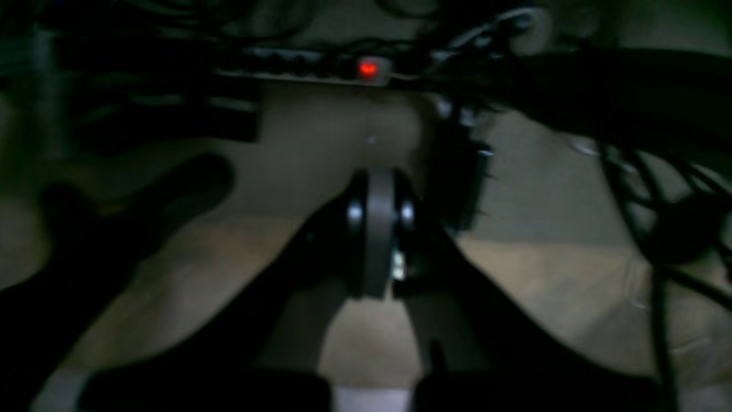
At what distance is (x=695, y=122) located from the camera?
16.2cm

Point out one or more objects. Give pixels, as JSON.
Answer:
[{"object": "lit strip", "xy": [366, 69]}]
